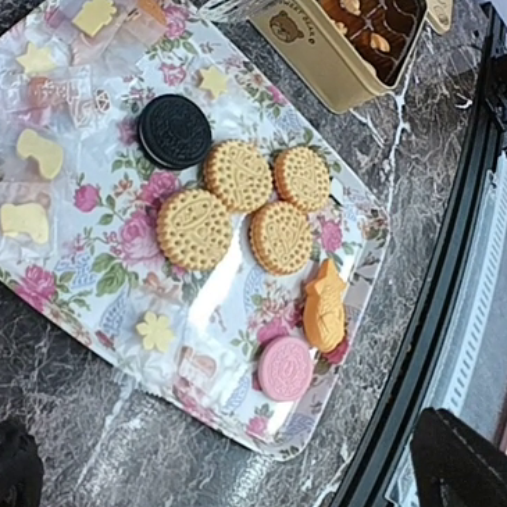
fingertip distance (the floral tray near (104,271)) = 16.8 cm
lateral gap from the fingertips to the round cookie near (236,170) = right 0.8 cm
jaw tips to the round cookie near (236,170) forward along the tool axis = 21.5 cm
